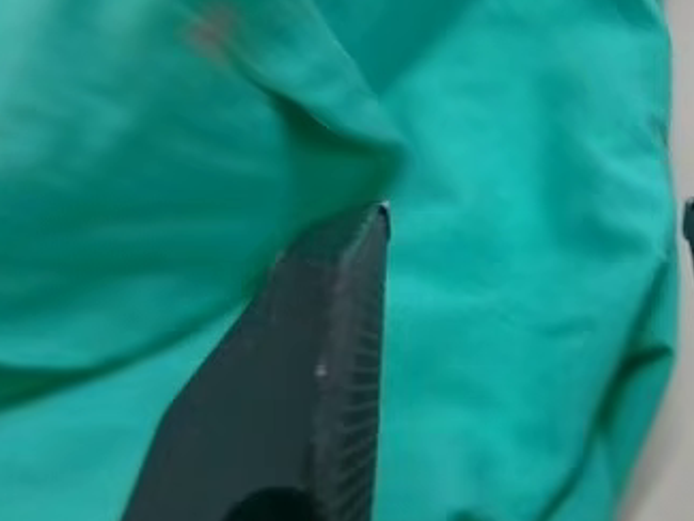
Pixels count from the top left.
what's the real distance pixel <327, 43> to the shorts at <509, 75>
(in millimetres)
Close to 50 mm.

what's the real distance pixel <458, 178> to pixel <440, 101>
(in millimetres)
Close to 20 mm.

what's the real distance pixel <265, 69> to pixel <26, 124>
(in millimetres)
Close to 39 mm.

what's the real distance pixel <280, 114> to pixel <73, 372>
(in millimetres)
Close to 56 mm.

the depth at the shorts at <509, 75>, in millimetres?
The camera is 183 mm from the shorts at <509, 75>.

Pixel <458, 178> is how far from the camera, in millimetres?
Depth: 170 mm.

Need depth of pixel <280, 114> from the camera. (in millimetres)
Looks like 149 mm.

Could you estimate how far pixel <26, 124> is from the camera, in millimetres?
Around 138 mm.

